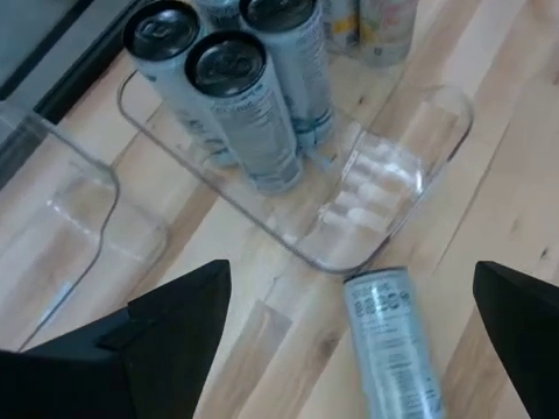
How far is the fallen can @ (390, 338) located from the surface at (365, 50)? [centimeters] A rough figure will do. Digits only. 30
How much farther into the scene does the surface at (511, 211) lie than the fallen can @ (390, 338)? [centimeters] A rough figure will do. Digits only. 6
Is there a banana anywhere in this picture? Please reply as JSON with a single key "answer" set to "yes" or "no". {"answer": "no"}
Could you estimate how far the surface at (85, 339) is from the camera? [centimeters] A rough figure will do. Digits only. 6
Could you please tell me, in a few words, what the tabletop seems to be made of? Light-coloured wood
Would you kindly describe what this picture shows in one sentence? A gripper with two black fingers is over a wooden surface where a slim can lies on its side near a clear plastic tray holding several upright cans, with other cans and another clear container nearby.
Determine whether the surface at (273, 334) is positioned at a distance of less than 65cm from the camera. yes
